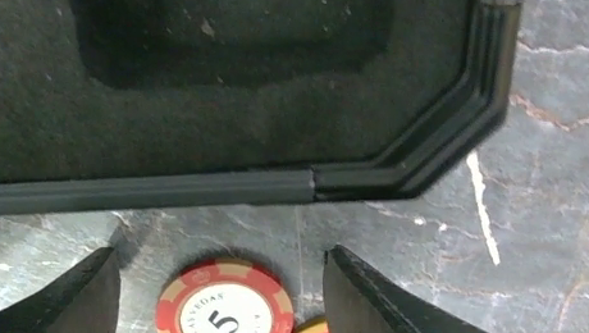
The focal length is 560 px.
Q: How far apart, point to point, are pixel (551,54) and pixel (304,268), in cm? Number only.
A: 8.1
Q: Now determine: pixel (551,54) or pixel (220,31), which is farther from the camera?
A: pixel (551,54)
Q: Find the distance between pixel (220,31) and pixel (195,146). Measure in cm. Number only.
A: 2.5
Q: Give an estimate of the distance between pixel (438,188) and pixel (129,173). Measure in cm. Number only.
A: 9.6
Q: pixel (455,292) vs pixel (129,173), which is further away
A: pixel (455,292)
